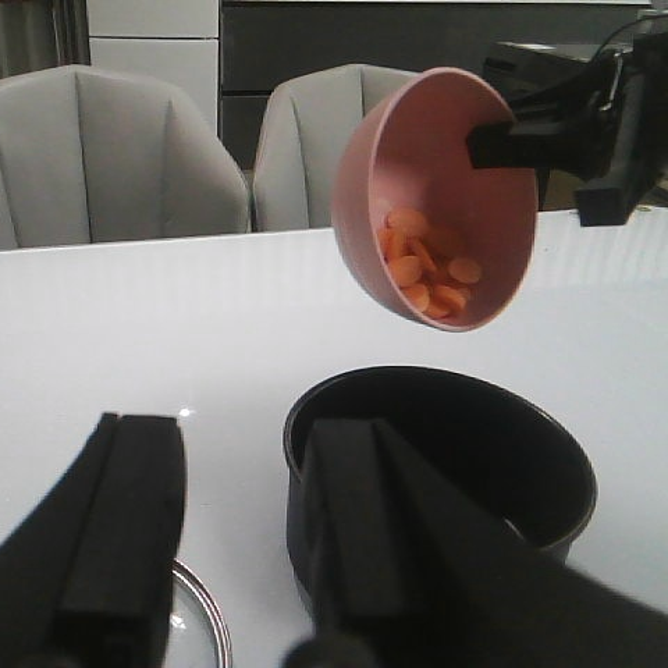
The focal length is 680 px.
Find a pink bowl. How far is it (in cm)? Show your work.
Location: (404, 160)
Opposite edges: (400, 313), (478, 78)
Size in pixels = √((478 - 400)² + (313 - 78)²) = 248 px
Actual size ≈ 13.2 cm
Distance = focal length × actual size / size in pixels = 680 × 13.2 / 248 = 36.2 cm
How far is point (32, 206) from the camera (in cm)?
108.2
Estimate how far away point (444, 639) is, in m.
0.07
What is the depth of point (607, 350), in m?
0.67
